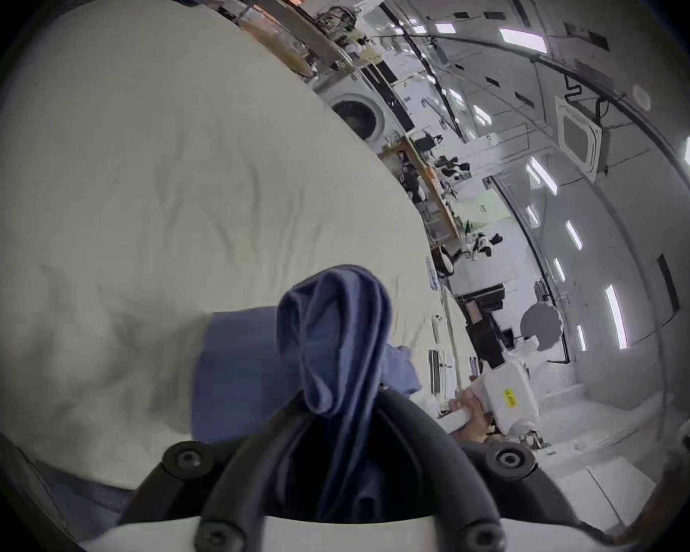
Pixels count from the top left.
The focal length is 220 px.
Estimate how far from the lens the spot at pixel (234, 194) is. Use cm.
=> 27.4
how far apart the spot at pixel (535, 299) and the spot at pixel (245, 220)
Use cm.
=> 701.9
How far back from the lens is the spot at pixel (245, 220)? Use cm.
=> 28.1
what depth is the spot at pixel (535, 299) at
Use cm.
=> 457.4
